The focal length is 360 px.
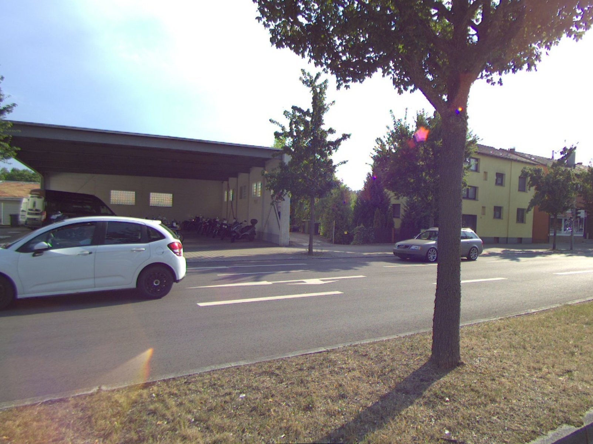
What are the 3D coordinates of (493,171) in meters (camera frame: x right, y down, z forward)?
(16.60, -4.08, 30.23)

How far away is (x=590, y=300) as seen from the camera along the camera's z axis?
6428 mm

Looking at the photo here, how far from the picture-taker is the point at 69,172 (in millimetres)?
32709

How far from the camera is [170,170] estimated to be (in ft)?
108

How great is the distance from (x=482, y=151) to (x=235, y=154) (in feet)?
65.7

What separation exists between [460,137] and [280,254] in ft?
41.1

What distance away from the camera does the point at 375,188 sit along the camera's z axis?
1184 inches

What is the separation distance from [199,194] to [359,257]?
2557cm

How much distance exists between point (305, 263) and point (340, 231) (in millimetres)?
13756

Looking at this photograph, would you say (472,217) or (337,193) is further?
(472,217)

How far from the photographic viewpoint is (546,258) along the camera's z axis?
1684cm

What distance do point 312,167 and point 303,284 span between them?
9119 millimetres

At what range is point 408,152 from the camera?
749 inches

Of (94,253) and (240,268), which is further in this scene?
(240,268)

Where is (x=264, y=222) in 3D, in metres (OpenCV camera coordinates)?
(-2.08, 0.05, 23.65)

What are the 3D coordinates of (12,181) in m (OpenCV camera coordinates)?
(-29.45, -3.99, 39.10)

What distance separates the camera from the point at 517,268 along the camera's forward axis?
12.4m

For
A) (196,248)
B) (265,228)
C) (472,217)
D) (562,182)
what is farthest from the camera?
(472,217)

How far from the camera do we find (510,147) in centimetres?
3817

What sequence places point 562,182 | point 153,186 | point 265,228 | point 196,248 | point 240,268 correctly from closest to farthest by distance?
point 196,248 → point 240,268 → point 265,228 → point 562,182 → point 153,186

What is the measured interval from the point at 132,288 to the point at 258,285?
256 cm

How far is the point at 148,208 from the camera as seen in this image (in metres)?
35.3

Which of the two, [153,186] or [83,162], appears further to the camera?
[153,186]
